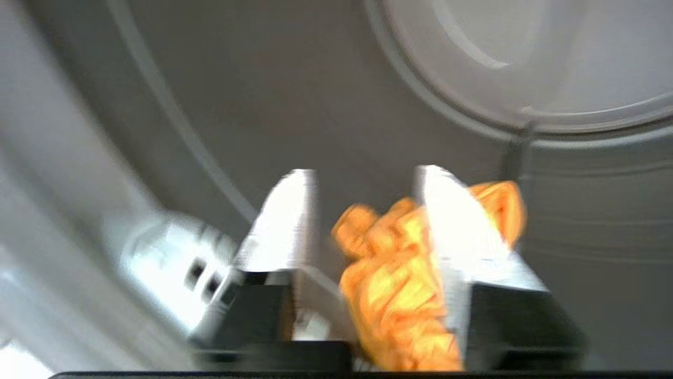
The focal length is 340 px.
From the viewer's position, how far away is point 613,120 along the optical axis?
0.560 m

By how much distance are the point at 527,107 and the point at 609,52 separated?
135 millimetres

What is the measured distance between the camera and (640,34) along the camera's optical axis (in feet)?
1.651

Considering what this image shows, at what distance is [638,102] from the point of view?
0.537 meters

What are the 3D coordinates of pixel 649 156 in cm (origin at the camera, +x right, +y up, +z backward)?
(49.6, 5.0, -54.1)

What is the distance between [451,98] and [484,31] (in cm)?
12.4

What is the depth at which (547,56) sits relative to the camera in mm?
574

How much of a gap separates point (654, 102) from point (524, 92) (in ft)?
0.601

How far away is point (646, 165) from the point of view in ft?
1.763

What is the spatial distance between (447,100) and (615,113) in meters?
0.268

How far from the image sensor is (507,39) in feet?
1.941

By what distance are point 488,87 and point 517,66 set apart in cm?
5.7

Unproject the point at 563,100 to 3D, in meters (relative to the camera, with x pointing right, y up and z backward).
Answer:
(0.390, 0.152, -0.588)

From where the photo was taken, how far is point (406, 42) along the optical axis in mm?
624

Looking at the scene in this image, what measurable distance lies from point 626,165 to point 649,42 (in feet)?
0.600

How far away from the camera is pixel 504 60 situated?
0.608 metres

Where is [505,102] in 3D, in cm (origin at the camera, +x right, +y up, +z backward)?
(30.9, 15.9, -63.2)

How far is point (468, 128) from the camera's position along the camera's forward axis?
1.975 ft
